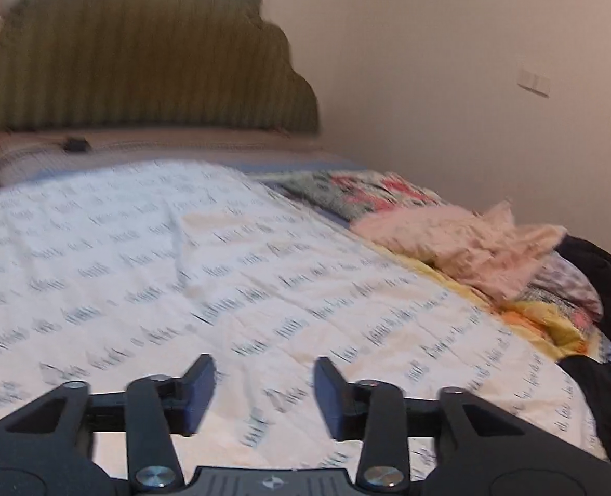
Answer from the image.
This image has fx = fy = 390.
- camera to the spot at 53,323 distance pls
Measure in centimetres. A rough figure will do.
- 28cm
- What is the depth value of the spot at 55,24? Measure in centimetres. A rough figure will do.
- 93cm
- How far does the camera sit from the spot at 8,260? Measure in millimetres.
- 338mm
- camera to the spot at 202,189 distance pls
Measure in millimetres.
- 677mm
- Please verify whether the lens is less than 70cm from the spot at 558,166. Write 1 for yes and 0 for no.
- 0
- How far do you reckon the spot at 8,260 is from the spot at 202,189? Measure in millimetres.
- 388mm
